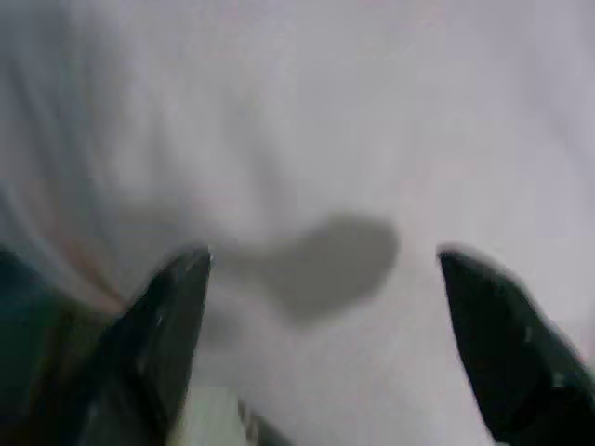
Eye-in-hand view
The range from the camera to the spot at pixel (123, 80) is 12.6cm.
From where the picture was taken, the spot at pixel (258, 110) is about 11.8cm away.
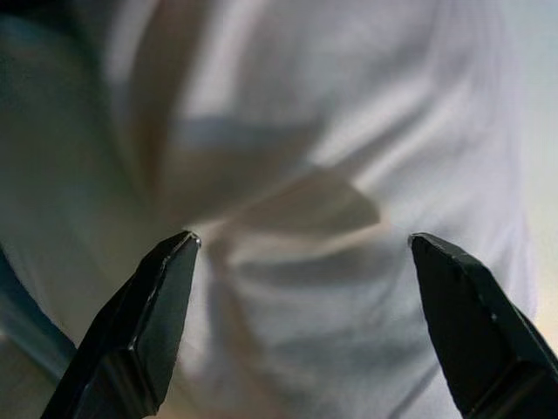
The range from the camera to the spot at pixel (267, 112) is 10.6cm.
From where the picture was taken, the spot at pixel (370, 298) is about 12.0cm away.
